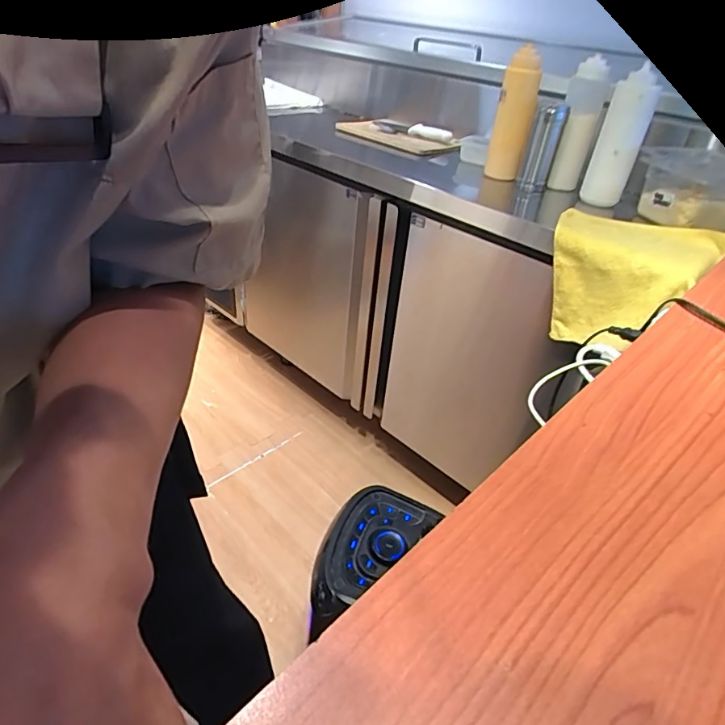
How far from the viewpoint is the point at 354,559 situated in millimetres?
682

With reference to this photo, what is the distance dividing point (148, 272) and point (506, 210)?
91.0cm

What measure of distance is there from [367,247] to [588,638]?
3.318ft

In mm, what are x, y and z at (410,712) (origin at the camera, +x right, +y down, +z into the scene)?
(17, 121, 168)

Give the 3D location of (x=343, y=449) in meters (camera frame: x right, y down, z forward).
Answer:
(-0.059, 0.272, 1.518)

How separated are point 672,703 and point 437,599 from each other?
0.293 ft

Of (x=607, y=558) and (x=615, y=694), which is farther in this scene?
(x=607, y=558)

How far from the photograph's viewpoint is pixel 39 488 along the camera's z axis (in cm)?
14.5

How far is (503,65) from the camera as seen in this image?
109.6 centimetres

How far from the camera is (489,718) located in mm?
169

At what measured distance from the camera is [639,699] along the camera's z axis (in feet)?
0.580

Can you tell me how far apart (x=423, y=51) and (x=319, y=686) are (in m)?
1.562

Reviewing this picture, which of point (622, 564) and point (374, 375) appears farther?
point (374, 375)

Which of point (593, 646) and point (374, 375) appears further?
point (374, 375)

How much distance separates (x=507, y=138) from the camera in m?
0.974

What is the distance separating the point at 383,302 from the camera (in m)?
1.160

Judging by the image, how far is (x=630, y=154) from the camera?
865mm

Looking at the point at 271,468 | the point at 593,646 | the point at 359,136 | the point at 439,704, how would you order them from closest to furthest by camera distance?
the point at 439,704 < the point at 593,646 < the point at 359,136 < the point at 271,468

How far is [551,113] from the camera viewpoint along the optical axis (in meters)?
0.911

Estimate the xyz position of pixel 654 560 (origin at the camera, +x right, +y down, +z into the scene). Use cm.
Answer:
(13.7, 9.3, 22.8)

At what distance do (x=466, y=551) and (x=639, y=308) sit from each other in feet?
2.243

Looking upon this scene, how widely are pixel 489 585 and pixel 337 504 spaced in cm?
116.1

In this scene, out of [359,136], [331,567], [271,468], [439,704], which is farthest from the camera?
[271,468]
